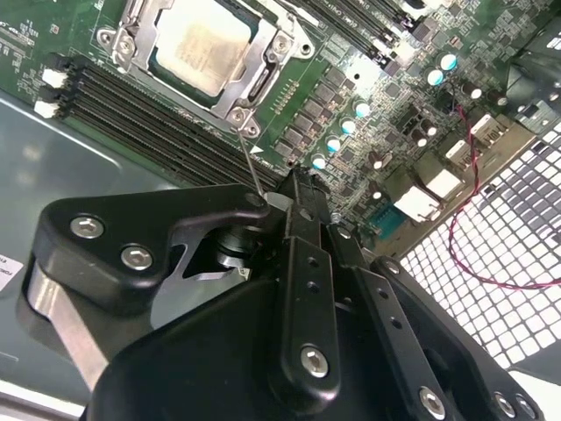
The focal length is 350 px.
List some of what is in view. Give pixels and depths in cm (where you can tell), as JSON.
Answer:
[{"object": "thin wire locking lever", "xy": [250, 164]}, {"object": "cpu cover", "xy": [256, 80], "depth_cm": 19.3}]

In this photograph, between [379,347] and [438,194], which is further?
[438,194]

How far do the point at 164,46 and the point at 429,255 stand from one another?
0.185 m

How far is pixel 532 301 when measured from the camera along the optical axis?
136mm

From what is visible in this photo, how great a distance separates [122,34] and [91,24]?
0.062 ft

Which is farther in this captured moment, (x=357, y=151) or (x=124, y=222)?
(x=357, y=151)

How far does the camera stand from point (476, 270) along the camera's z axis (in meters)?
0.166

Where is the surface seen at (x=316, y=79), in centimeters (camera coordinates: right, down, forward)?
(2.1, -7.3, 19.6)

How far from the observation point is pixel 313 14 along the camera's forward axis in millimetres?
177

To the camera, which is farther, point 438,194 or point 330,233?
point 438,194

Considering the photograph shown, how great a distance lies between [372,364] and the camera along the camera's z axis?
0.245 ft

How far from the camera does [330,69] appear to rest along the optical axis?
7.36 inches

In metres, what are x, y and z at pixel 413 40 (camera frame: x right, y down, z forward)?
(0.066, -0.082, 0.169)

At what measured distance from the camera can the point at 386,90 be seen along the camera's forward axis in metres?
0.197

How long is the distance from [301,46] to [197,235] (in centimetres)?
13.6

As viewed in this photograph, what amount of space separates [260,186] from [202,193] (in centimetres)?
13.0

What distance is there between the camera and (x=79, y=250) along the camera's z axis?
6.4 cm

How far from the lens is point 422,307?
0.331 ft
